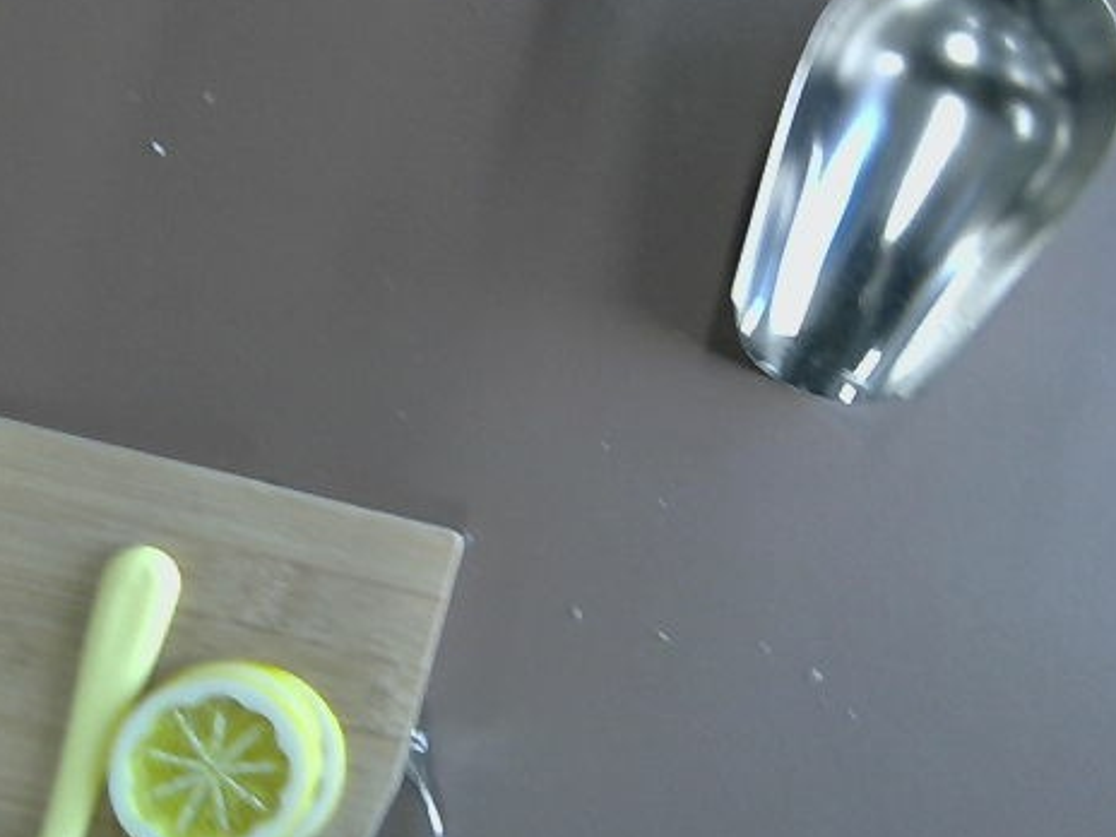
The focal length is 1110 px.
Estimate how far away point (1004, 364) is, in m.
0.37
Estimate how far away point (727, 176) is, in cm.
37.0
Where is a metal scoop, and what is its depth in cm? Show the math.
Location: (953, 109)
Endpoints: (831, 6), (1083, 186)
Size in the image = √((1083 − 831)² + (186 − 6)²) = 310 px
True size ≈ 9.6 cm
Distance from the camera = focal length × true size / size in the image = 1110 × 9.6 / 310 = 34.4 cm
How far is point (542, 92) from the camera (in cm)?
36.9
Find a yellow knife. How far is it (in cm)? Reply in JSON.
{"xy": [135, 590], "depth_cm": 32.9}
